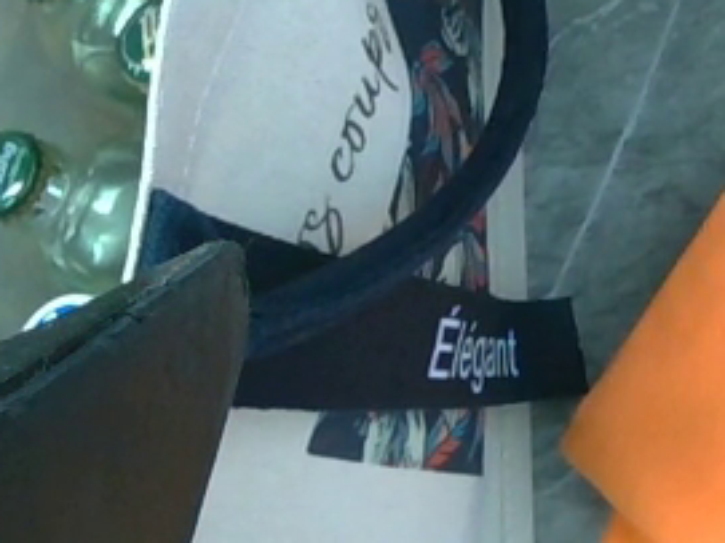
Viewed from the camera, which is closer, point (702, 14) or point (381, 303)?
point (381, 303)

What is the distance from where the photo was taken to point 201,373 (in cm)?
14.4

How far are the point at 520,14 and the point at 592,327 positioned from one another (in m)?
0.147

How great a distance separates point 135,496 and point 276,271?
0.356 feet

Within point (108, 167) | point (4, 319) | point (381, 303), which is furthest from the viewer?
point (4, 319)

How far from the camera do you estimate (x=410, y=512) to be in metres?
0.332

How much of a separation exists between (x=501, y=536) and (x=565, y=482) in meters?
0.031

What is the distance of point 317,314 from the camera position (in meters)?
0.215

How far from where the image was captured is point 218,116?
0.222 metres

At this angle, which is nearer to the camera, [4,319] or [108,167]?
[108,167]

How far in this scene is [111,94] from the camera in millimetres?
383

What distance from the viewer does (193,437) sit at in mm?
142

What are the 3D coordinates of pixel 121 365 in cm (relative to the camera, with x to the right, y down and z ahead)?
(-2.5, 1.0, 12.2)

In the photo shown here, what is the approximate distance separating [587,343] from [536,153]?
8.4 centimetres

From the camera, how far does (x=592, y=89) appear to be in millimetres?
434

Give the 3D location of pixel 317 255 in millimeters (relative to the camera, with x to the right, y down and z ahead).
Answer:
(-10, -4, 252)

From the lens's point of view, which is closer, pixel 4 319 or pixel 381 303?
pixel 381 303

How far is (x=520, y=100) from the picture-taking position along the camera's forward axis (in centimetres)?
31.0

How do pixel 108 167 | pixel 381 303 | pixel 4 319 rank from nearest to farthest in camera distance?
1. pixel 381 303
2. pixel 108 167
3. pixel 4 319

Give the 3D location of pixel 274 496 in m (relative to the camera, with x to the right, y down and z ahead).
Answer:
(-0.019, 0.052, 0.266)

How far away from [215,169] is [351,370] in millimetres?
71

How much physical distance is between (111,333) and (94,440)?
1.1cm

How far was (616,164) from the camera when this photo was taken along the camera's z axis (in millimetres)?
423
